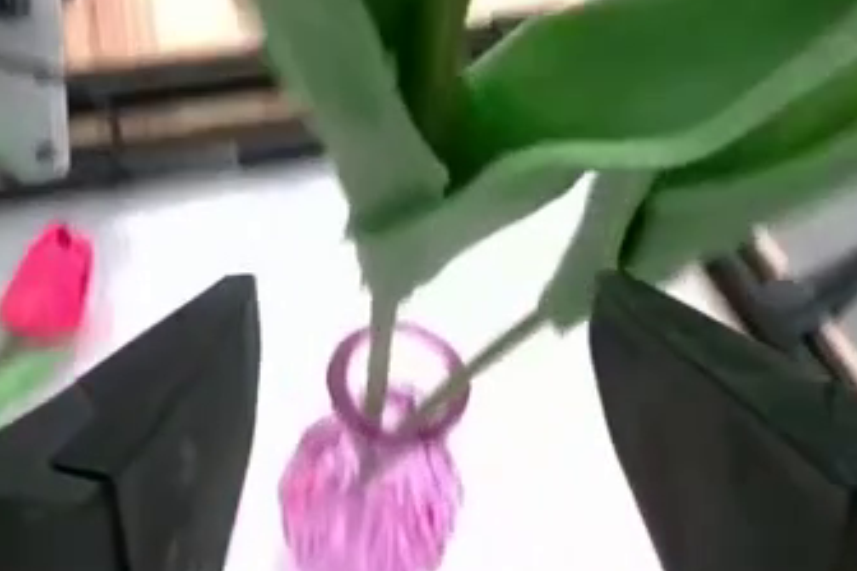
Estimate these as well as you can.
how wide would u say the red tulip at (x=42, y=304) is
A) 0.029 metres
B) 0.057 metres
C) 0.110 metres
A
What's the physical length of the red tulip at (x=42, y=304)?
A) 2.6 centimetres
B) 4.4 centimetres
B
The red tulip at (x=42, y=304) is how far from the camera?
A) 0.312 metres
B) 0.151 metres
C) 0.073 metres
A
